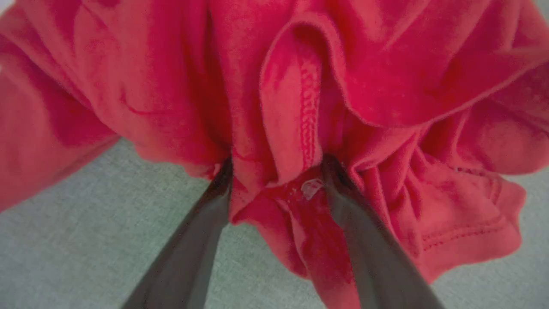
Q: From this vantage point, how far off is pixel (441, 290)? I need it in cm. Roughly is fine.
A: 12
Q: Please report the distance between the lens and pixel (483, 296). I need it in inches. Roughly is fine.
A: 5
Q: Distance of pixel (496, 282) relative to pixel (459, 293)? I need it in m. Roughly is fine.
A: 0.03
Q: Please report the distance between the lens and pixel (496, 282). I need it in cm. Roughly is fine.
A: 13
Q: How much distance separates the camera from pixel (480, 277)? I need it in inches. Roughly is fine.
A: 5
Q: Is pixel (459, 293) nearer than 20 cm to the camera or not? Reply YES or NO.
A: YES
